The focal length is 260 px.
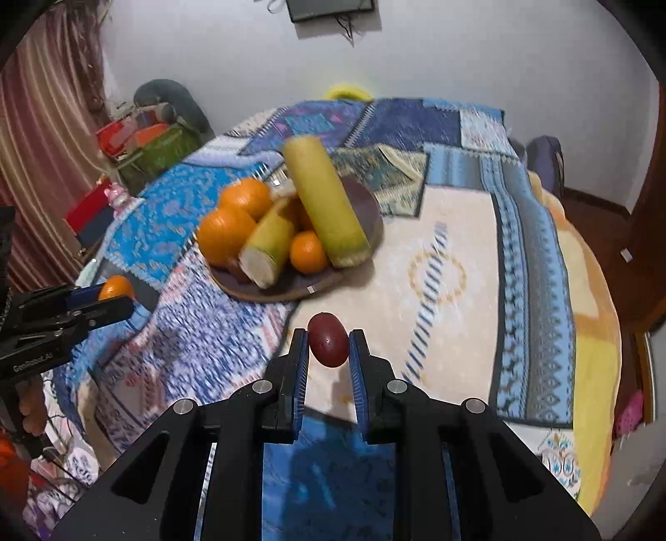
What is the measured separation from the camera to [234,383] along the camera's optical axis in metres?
0.18

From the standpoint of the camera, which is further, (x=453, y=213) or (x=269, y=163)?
(x=269, y=163)

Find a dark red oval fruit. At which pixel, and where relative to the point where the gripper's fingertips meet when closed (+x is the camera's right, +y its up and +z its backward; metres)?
(328,339), offset (0.000, 0.007, 0.012)

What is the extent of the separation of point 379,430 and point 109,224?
1.19 meters

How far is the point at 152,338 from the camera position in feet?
0.71

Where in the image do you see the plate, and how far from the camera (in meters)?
(366, 208), 0.260 meters

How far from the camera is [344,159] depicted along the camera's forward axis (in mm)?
395

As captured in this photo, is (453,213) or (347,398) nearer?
(347,398)

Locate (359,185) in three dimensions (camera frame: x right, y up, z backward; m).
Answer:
(0.040, 0.105, -0.287)

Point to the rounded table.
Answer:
(533,258)

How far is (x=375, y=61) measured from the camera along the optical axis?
0.90 meters

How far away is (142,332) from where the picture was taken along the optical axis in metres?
0.23

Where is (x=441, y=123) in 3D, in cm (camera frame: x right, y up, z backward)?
(22.4, 29.5, -40.0)

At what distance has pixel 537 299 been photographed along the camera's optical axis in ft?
0.58

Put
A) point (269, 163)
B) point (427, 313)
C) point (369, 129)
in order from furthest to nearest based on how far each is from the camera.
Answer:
point (369, 129), point (269, 163), point (427, 313)

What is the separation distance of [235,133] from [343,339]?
0.56 metres

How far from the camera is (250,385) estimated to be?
7.8 centimetres

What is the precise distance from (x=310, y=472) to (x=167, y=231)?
14.08 inches

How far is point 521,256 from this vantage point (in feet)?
0.67

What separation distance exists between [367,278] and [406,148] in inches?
11.13
